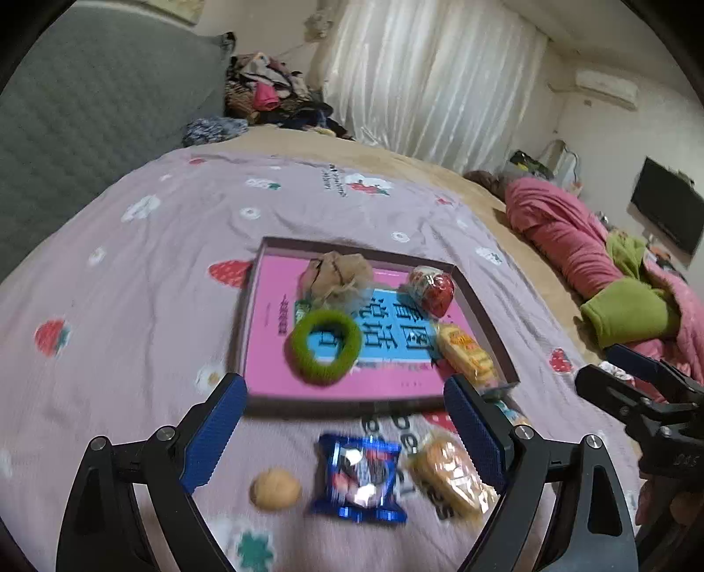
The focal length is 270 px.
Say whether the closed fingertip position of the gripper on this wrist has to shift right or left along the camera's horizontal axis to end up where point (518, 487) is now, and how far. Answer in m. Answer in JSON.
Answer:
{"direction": "right", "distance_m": 0.044}

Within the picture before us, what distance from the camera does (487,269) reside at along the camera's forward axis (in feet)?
1.647

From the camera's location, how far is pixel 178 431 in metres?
0.068

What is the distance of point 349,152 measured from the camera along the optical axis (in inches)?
42.47

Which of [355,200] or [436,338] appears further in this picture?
[355,200]

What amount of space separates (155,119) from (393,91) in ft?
6.776

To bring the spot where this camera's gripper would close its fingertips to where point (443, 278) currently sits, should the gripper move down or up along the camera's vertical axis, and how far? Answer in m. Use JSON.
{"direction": "up", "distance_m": 0.065}

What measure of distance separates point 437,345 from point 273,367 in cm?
19.6

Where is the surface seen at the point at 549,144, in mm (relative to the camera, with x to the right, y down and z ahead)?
(2506, -1962, 2250)

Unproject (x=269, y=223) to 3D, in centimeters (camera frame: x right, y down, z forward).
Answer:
(-12.6, -12.6, 41.5)

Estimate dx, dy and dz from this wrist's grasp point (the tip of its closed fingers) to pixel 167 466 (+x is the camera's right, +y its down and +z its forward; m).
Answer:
(-0.050, 0.011, -0.077)

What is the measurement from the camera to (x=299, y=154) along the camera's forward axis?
86.2 cm

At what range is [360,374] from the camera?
26.3 cm

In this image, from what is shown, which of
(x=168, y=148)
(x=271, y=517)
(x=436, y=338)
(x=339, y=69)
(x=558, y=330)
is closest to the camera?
(x=271, y=517)

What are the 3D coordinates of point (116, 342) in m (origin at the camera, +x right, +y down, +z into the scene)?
(-0.231, 0.041, 0.196)

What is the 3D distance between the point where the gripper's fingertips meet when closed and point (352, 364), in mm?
127

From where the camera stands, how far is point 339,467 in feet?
0.565

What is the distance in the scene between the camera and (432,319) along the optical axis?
35.3 centimetres

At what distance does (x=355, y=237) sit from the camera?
441 millimetres

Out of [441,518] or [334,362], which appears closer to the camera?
[441,518]

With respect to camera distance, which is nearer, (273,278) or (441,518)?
(441,518)

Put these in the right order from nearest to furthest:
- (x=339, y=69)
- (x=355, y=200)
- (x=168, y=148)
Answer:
1. (x=355, y=200)
2. (x=168, y=148)
3. (x=339, y=69)

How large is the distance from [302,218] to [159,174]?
0.389 m

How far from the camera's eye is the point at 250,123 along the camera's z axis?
1.253 m

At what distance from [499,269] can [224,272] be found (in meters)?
0.532

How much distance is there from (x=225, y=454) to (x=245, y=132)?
1.395m

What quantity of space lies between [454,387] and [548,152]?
150.98 inches
